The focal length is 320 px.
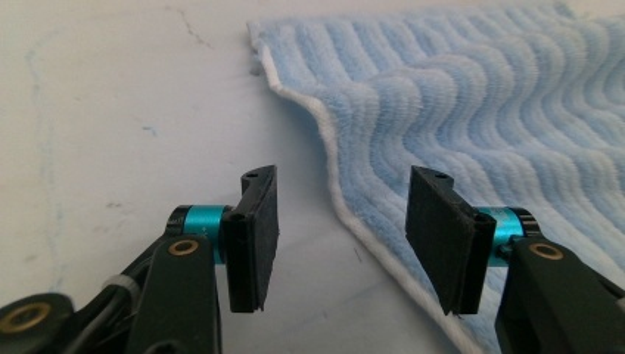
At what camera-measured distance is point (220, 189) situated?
123 millimetres

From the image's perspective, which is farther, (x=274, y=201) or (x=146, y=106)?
(x=146, y=106)

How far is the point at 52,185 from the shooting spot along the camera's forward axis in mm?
113

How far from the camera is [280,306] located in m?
0.10

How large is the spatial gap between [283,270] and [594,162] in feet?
0.54

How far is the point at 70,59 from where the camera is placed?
0.15 meters

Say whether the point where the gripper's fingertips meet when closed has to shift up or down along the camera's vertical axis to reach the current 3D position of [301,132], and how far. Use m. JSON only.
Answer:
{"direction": "up", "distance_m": 0.028}

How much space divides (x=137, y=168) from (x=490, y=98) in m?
0.17

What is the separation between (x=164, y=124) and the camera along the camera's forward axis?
136 millimetres

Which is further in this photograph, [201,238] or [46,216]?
[46,216]

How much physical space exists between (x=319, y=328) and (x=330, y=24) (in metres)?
0.17

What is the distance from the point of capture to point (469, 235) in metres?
0.07

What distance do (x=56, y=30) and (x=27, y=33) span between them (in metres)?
0.01

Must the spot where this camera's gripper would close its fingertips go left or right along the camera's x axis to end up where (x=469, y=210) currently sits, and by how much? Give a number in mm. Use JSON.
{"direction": "right", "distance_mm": 27}

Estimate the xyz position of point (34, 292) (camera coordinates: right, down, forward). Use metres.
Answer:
(-0.082, 0.034, 0.094)

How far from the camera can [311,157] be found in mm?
138

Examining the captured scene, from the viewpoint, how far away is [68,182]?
11.5 centimetres

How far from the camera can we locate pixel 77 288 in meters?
0.10

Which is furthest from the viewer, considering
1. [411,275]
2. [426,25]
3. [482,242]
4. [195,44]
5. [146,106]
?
[426,25]

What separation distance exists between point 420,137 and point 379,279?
0.07 metres

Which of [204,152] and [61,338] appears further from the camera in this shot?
[204,152]

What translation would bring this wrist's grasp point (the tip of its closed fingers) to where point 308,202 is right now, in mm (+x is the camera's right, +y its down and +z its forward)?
(-11, 3, 12)

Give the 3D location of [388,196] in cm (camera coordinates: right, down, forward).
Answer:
(3.1, 0.8, 13.3)

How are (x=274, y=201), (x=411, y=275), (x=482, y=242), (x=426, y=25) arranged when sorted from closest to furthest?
(x=482, y=242) < (x=274, y=201) < (x=411, y=275) < (x=426, y=25)

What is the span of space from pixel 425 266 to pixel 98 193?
11.3cm

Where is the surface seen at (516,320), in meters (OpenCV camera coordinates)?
(0.043, 0.030, 0.067)

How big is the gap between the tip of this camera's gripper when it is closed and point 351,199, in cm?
1.7
